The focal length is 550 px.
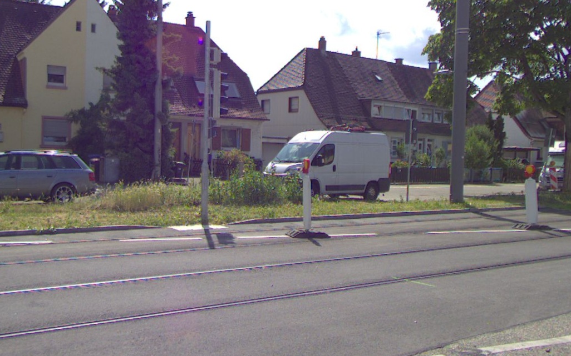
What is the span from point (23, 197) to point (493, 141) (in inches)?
1648

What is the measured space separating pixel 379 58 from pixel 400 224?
37.9m

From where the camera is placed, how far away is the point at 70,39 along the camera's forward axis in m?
27.0

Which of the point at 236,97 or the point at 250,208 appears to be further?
the point at 236,97

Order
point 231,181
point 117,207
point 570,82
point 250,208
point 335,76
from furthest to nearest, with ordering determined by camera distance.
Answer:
point 335,76, point 570,82, point 231,181, point 250,208, point 117,207

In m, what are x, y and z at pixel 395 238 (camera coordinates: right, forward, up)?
(2.02, 10.82, -1.09)

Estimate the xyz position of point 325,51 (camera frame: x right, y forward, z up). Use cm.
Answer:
(297, 4390, 954)

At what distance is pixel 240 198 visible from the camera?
14703 millimetres

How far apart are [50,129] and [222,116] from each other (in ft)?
34.1

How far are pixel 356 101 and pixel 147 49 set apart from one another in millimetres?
21857

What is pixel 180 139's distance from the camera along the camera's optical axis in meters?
31.4

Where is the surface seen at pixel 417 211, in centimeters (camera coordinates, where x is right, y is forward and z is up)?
(351, 1570, -89)

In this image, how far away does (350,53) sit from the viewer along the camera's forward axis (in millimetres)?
46360

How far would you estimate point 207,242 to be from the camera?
29.3 feet

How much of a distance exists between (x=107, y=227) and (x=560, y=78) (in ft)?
76.8

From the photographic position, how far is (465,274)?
25.3 feet

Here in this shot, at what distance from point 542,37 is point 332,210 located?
49.4 feet

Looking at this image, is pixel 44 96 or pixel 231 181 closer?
pixel 231 181

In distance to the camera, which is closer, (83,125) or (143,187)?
(143,187)

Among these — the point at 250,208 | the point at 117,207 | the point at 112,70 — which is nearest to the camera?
the point at 117,207

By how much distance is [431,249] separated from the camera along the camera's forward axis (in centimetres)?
974

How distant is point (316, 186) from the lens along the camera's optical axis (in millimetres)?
18143

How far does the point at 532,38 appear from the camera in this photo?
27.0 metres
